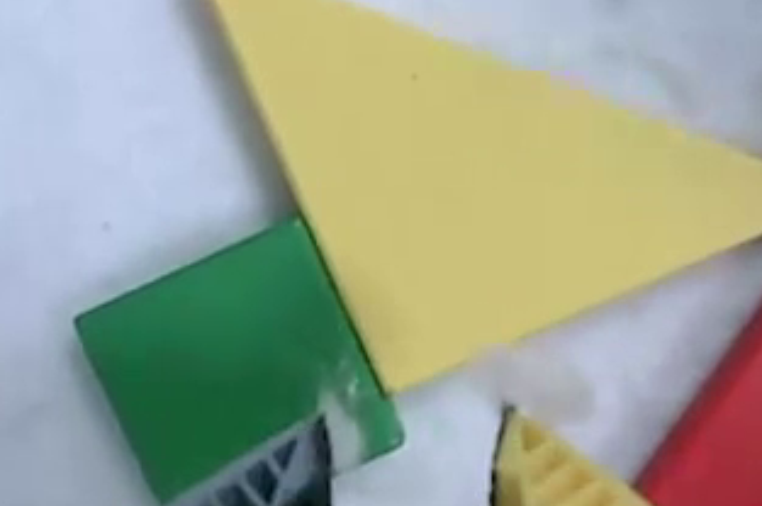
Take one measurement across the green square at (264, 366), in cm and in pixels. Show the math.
Actual size ~ 3.6 cm
Edges: (125, 432), (350, 327)
Size in pixels = sqrt((350 - 125)**2 + (432 - 327)**2) = 248 px
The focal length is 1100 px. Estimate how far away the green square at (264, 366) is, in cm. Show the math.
Distance from the camera = focal length * actual size / size in pixels = 1100 * 3.6 / 248 = 16.0 cm
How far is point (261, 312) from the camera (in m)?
0.156
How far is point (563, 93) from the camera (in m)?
0.156
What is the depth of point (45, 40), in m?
0.163
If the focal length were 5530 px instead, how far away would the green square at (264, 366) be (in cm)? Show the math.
Distance from the camera = focal length * actual size / size in pixels = 5530 * 3.6 / 248 = 80.3 cm
